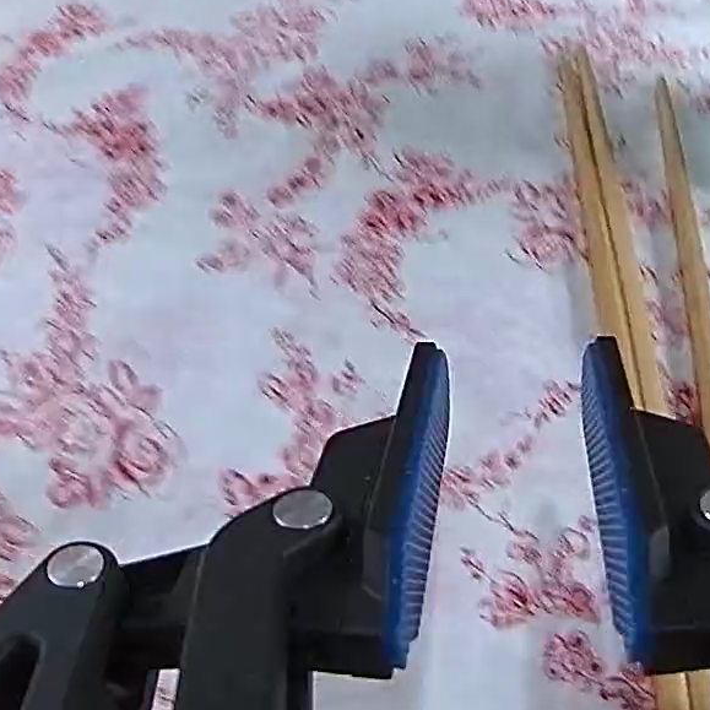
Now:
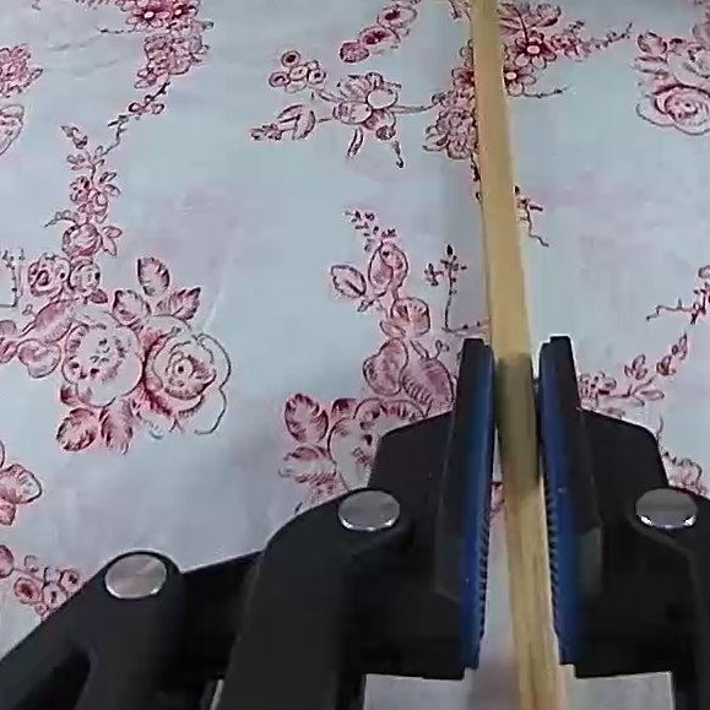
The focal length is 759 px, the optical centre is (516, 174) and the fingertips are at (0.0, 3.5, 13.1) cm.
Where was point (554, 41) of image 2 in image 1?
[444, 190]
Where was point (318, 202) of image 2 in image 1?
[250, 323]
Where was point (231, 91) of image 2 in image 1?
[181, 225]
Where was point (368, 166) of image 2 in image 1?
[289, 294]
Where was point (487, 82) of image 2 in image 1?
[386, 226]
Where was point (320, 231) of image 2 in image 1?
[251, 346]
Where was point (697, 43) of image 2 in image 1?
[565, 190]
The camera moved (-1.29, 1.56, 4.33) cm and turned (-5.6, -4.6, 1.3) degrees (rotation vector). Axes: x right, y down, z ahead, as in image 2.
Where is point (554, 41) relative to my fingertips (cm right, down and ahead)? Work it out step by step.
Same point in image 1: (444, 190)
Lens distortion: small
Without the rotation = (444, 190) rotated by (5.6, 4.6, -1.3) degrees = (505, 117)
Disparity in y = 117 − 41 = 76 px
Pixels from centre = 117 − 174 = -57 px
Depth = (focal length × move down − pixels from centre × move ahead) ÷ disparity = (759 × 1.56 − (-57) × 4.33) ÷ 76 = (1184.04 − (-246.81)) ÷ 76 = 1430.85 ÷ 76 = 18.8 cm
Right of the camera = (x − centre x) × depth ÷ focal length = (554 − 516) × 18.8 ÷ 759 = 0.9 cm
Down from the camera = (y − centre y) × depth ÷ focal length = (41 − 174) × 18.8 ÷ 759 = -3.3 cm
From the fingertips = (right, down, depth) − fingertips = (0.9, -3.3, 18.8) − (0.0, 3.5, 13.1) = (0.9, -6.8, 5.7) cm
Is that point where the fingertips would close? no
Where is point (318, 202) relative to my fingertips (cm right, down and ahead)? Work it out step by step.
Same point in image 1: (250, 323)
Lens distortion: too large to triangulate
Depth ≈ 14.9 cm
Right of the camera = (x − centre x) × depth ÷ focal length = (318 − 516) × 14.9 ÷ 759 = -3.9 cm
Down from the camera = (y − centre y) × depth ÷ focal length = (202 − 174) × 14.9 ÷ 759 = 0.5 cm
From the fingertips = (right, down, depth) − fingertips = (-3.9, 0.5, 14.9) − (0.0, 3.5, 13.1) = (-3.9, -3.0, 1.8) cm
Is that point where the fingertips would close? no
